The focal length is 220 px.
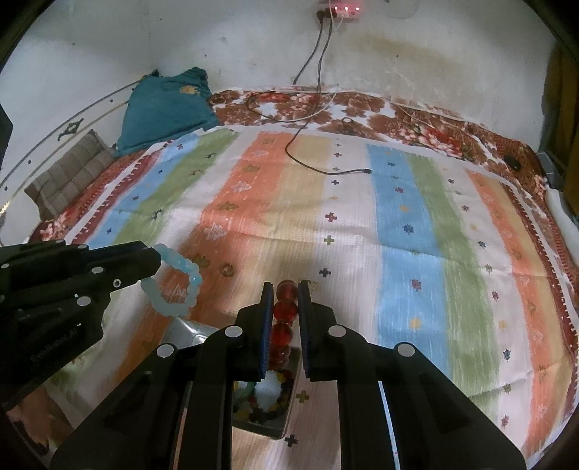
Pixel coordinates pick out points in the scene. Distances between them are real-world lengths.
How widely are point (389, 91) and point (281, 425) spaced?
1.062 meters

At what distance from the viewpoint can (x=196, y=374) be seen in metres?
0.055

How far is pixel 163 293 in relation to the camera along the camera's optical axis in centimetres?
27.4

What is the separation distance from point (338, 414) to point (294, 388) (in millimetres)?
60

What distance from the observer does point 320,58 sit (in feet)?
2.265

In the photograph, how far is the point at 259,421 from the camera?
0.178 meters

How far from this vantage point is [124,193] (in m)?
0.458

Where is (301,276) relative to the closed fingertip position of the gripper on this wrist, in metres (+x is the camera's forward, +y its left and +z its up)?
(0.181, -0.017, -0.020)

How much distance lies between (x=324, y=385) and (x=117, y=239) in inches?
17.66

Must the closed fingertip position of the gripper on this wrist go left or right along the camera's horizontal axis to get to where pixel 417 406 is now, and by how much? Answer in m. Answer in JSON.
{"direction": "right", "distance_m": 0.035}

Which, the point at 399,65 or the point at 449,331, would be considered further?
the point at 399,65

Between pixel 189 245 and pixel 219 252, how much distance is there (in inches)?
2.24

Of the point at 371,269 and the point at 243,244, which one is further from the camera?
the point at 243,244

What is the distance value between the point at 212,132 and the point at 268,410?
28.23 inches

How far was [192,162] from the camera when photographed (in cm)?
52.4

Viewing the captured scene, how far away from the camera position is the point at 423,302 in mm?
265

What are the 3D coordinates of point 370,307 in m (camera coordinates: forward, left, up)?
(0.269, -0.106, -0.093)

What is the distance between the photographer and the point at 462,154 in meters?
0.571

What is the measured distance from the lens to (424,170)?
1.628 ft

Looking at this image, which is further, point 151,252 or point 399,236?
point 399,236

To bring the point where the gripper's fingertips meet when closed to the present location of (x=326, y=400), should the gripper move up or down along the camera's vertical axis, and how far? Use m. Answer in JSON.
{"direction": "down", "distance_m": 0.143}

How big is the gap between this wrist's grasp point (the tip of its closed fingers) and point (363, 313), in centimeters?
17.6

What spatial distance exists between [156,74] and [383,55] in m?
1.093

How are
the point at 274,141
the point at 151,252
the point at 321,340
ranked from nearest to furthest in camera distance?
the point at 321,340, the point at 151,252, the point at 274,141

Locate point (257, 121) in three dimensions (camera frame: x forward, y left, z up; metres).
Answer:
(0.689, 0.107, 0.395)

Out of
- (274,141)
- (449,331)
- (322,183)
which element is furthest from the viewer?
(274,141)

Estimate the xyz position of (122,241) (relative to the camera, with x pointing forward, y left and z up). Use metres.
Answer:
(0.353, 0.331, -0.009)
